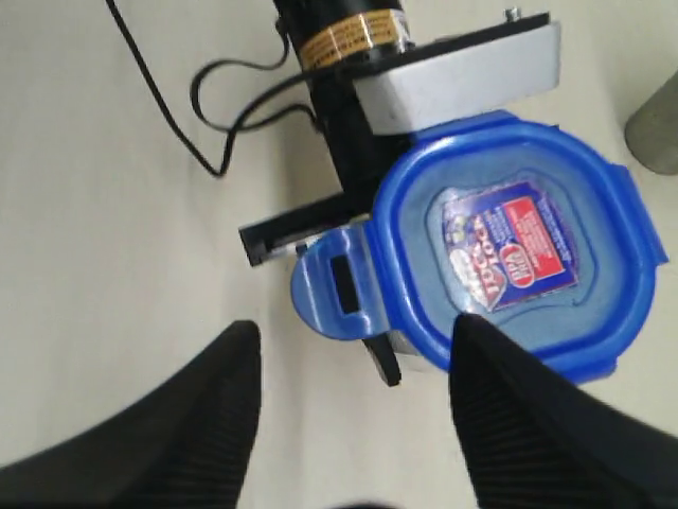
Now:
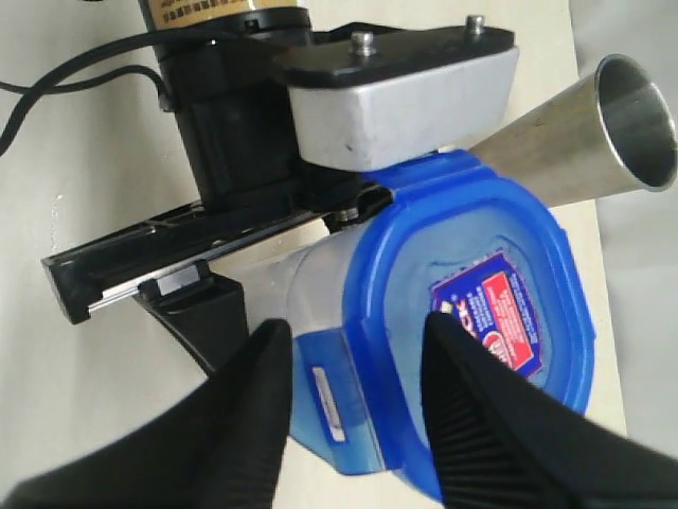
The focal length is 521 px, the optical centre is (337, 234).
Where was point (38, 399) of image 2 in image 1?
[263, 346]
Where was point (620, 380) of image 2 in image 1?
out of view
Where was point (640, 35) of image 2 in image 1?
out of view
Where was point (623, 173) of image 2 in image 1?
out of view
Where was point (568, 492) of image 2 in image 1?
on the gripper
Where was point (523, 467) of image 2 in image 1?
on the gripper
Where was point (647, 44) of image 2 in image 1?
out of view
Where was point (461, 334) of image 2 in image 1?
on the gripper
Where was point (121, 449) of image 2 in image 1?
on the gripper
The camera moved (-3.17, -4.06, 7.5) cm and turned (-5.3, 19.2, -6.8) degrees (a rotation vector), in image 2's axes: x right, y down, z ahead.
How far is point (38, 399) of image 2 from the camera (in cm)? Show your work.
Match in image 1: (263, 346)
Lens distortion: small
Without the rotation = (263, 346) rotated by (5.3, -19.2, 6.8) degrees = (60, 285)
Parallax in y = 285 - 399 = -114 px
Pixels from centre = 285 - 234 = 51 px
Depth = (focal length · move down - pixels from centre · move ahead) / parallax = (521 · (-4.06) - 51 · 7.5) / (-114) = (-2115.26 - 382.5) / (-114) = -2497.76 / (-114) = 21.9 cm
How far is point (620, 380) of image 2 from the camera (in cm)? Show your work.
Match in image 1: out of view, so can't triangulate
Depth by eye ≈ 42.1 cm
